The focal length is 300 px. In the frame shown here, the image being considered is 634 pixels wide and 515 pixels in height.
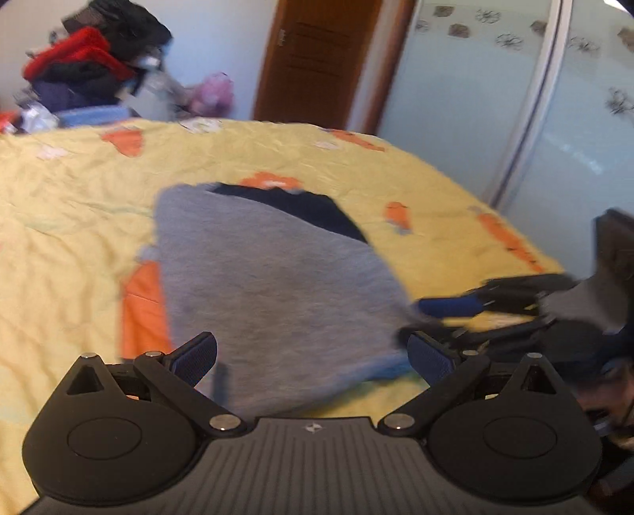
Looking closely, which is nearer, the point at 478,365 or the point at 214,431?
the point at 214,431

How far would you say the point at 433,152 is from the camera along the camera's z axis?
1155 millimetres

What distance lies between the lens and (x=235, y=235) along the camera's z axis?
24.4 centimetres

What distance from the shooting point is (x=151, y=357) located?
3.47 inches

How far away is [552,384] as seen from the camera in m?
0.062

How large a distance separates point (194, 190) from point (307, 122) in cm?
239.3

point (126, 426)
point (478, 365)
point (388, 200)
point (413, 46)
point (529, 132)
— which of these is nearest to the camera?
point (126, 426)

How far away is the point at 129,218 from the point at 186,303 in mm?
183

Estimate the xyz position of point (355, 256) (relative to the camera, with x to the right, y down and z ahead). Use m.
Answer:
(0.040, -0.008, 0.273)

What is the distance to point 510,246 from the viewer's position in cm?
48.9

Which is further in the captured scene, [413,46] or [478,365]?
[413,46]

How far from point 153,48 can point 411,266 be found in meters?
2.034

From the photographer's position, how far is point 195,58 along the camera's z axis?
1690mm

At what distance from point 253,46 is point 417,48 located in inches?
53.56

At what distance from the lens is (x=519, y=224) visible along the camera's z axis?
2.781 feet

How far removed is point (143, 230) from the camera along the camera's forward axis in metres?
0.286

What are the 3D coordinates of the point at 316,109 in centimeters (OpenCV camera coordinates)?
(3.8, -135.8, 235.1)

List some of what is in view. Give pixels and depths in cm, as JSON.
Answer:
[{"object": "grey garment", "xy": [274, 269], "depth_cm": 23.0}]
